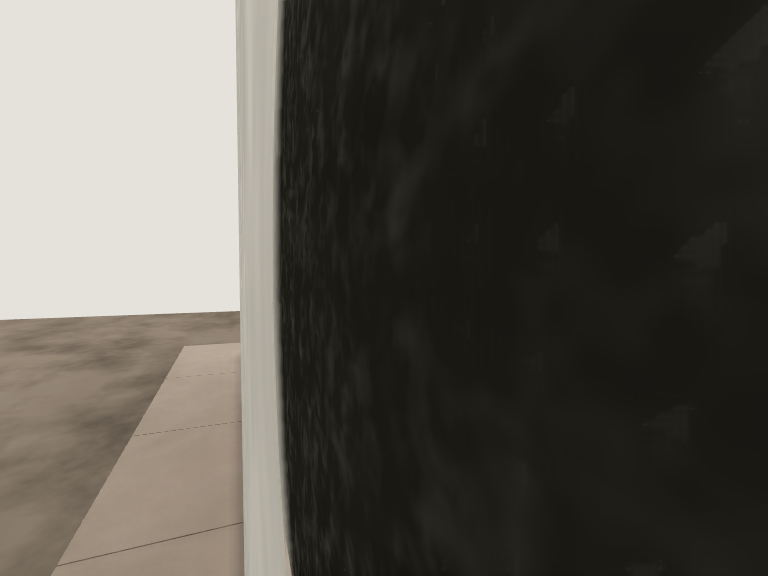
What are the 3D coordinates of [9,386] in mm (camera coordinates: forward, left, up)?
(1806, 1979, -520)

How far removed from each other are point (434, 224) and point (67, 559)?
1345 millimetres

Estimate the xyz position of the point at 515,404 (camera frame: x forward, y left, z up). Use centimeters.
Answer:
(13.8, -5.3, -4.7)

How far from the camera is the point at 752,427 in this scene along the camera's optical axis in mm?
74

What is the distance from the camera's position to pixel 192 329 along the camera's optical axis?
2.958 meters

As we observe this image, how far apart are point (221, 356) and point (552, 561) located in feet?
8.430

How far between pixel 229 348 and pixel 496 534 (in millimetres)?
2690

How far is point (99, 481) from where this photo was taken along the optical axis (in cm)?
117.8

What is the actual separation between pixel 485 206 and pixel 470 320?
2.10 inches

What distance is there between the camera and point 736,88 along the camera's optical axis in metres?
0.075

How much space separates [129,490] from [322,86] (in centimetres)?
140.3

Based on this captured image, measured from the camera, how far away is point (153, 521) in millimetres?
1029

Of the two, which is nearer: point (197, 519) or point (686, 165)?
point (686, 165)

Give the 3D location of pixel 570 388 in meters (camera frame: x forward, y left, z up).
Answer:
(0.115, -0.063, -0.034)

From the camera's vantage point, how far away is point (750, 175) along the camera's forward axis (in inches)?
2.90

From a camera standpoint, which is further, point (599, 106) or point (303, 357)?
point (303, 357)

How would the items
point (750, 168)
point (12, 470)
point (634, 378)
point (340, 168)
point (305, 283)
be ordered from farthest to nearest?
point (12, 470), point (305, 283), point (340, 168), point (634, 378), point (750, 168)

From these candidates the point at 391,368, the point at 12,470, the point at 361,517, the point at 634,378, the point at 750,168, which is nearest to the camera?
the point at 750,168

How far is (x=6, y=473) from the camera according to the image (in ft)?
3.915

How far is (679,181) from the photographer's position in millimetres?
85

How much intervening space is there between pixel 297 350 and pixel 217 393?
1.456 m

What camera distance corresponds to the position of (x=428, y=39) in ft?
0.642

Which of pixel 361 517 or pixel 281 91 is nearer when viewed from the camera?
pixel 361 517
